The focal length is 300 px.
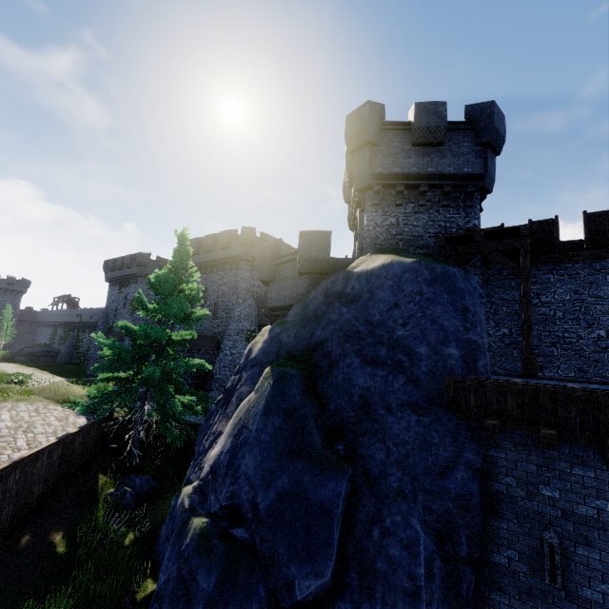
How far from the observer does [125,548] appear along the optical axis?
9219 millimetres

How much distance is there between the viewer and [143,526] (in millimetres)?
9625

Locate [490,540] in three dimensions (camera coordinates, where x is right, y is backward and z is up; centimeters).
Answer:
(422, -691, -537)

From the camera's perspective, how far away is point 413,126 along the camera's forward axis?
13188mm

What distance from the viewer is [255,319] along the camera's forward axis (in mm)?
29516

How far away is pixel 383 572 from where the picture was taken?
6.41 meters

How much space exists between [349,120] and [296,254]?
6.66m

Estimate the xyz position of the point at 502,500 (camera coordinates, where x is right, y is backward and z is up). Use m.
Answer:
(4.49, -6.90, -4.43)

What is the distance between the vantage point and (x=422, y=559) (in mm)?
6414

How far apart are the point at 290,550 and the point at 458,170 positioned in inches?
576

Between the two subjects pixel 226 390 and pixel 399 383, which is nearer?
pixel 399 383

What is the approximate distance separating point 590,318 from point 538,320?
160 centimetres

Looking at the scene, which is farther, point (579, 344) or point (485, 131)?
point (485, 131)

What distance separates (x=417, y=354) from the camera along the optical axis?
852cm

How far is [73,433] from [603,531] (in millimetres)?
14570

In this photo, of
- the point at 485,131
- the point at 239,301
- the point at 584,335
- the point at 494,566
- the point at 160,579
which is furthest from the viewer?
the point at 239,301

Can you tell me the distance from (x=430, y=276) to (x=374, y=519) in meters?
6.79

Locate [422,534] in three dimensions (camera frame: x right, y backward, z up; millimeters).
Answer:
(2557, -6625, -5000)

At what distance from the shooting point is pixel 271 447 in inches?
307

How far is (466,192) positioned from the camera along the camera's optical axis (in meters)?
13.3

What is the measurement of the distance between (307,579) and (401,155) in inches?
584

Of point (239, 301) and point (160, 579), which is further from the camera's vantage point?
point (239, 301)

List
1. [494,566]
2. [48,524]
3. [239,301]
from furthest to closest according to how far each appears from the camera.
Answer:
[239,301] → [48,524] → [494,566]
